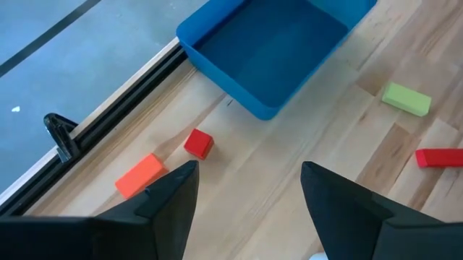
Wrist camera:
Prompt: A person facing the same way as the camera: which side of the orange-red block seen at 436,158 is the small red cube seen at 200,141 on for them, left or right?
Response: Left

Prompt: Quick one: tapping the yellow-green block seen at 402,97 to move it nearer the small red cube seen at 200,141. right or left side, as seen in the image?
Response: Right

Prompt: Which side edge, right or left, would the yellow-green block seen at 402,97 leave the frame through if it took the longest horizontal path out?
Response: Left

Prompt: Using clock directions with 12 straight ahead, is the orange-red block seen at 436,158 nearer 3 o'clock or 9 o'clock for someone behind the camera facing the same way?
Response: 3 o'clock

